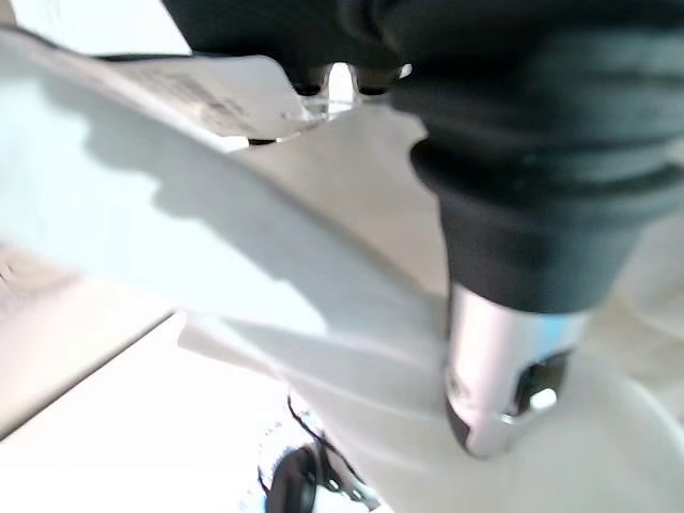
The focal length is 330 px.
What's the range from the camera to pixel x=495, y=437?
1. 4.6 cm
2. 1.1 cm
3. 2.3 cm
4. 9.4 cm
4. 9.4 cm
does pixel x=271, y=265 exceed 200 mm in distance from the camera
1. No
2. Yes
1. No
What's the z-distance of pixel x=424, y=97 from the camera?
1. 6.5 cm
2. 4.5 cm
1. 6.5 cm
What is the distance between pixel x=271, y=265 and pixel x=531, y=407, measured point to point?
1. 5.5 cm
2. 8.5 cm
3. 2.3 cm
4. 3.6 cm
2. 8.5 cm
